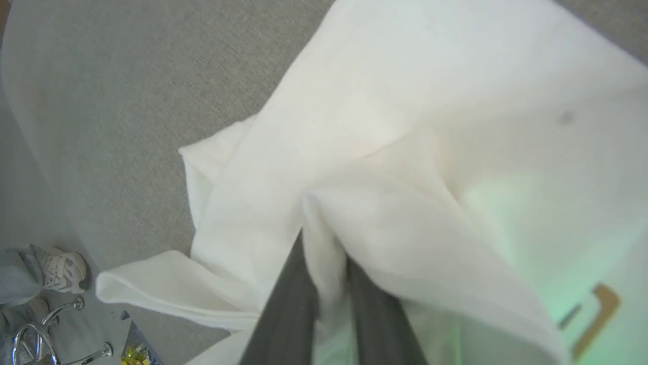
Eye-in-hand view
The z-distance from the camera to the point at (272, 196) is 0.12 metres.
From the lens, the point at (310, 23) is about 0.12 metres away.
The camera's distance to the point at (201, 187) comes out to 0.13 metres.
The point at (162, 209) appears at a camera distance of 0.15 metres.
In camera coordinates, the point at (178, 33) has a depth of 0.15 metres.
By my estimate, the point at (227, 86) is 0.13 metres from the camera.
